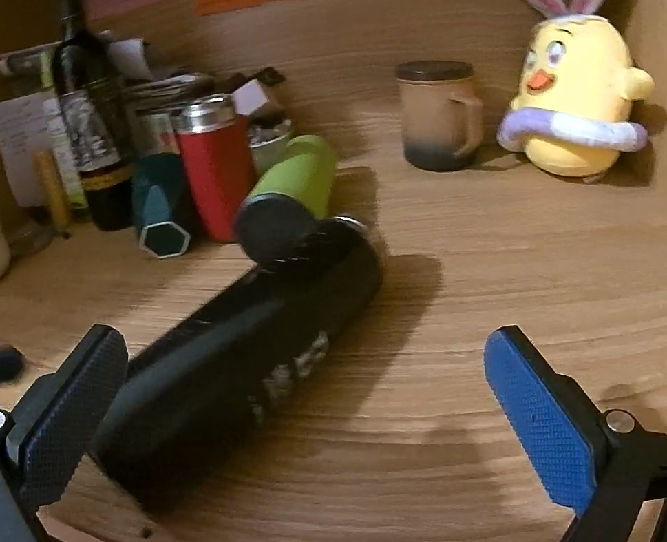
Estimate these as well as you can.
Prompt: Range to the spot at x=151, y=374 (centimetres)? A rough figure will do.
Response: 16 centimetres, roughly.

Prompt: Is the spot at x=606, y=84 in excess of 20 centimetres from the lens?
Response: yes

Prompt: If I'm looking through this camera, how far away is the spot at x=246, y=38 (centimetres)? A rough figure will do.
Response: 48 centimetres or so.

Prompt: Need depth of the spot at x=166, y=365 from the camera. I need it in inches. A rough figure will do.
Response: Depth: 7 inches.

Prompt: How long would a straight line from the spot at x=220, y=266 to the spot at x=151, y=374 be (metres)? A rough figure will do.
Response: Roughly 0.20 metres in a straight line.

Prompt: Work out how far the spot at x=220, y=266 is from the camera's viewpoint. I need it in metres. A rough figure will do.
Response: It's 0.35 metres away.

